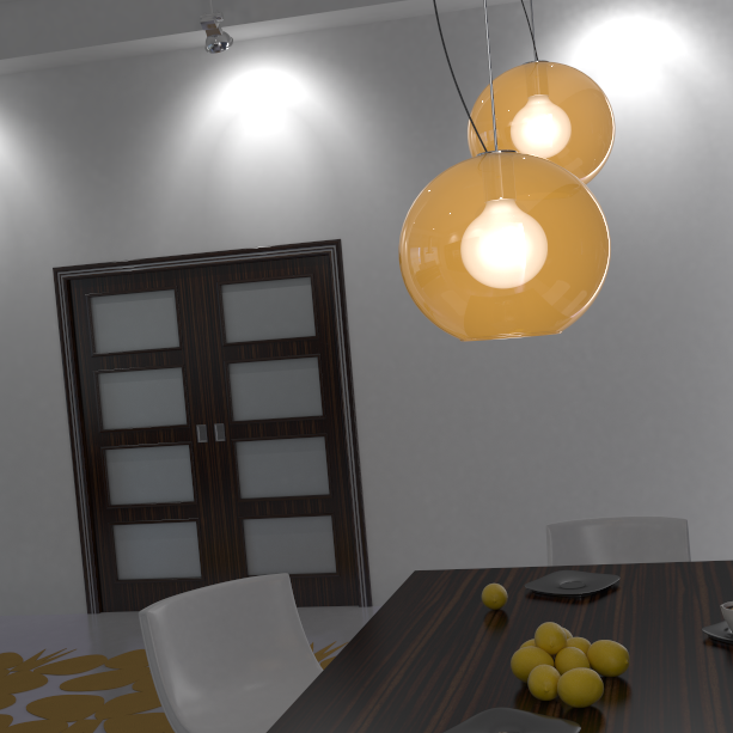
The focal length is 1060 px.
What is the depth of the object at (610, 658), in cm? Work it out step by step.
Edge pixels: (587, 655), (629, 655)
True span ≈ 9.0 cm
Apparent span = 629 - 587 = 42 px
Distance from the camera = focal length × true span / apparent span = 1060 × 9.0 / 42 = 227.1 cm
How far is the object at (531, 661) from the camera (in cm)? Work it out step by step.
Edge pixels: (513, 673), (546, 652)
True span ≈ 8.4 cm
Apparent span = √((546 - 513)² + (673 - 652)²) = 39 px
Distance from the camera = focal length × true span / apparent span = 1060 × 8.4 / 39 = 228.3 cm
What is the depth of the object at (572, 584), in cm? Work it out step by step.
Edge pixels: (527, 583), (616, 583)
True span ≈ 25.2 cm
Apparent span = 616 - 527 = 89 px
Distance from the camera = focal length × true span / apparent span = 1060 × 25.2 / 89 = 300.1 cm
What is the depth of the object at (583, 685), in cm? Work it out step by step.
Edge pixels: (557, 687), (603, 687)
True span ≈ 9.2 cm
Apparent span = 603 - 557 = 46 px
Distance from the camera = focal length × true span / apparent span = 1060 × 9.2 / 46 = 212.0 cm
